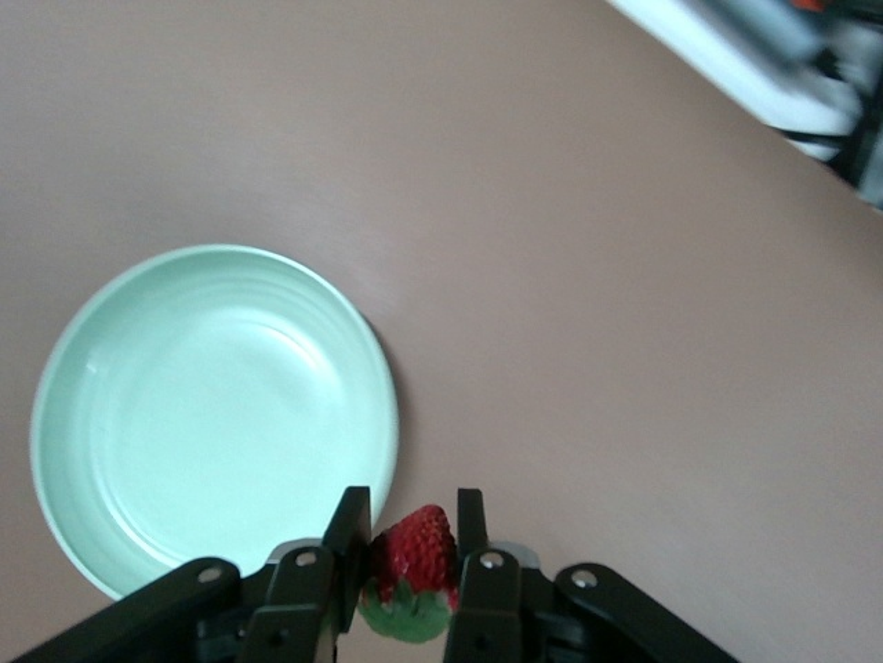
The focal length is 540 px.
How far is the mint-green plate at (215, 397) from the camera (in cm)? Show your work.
True size ≈ 20.0 cm
Edge pixels: (37, 485), (377, 341)
Size in the image = √((377 − 37)² + (485 − 341)²) = 369 px
Distance from the camera = focal length × true size / size in the image = 540 × 20.0 / 369 = 29.3 cm
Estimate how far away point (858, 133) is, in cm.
30.9
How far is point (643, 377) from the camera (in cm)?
29.8
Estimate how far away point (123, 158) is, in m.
0.33
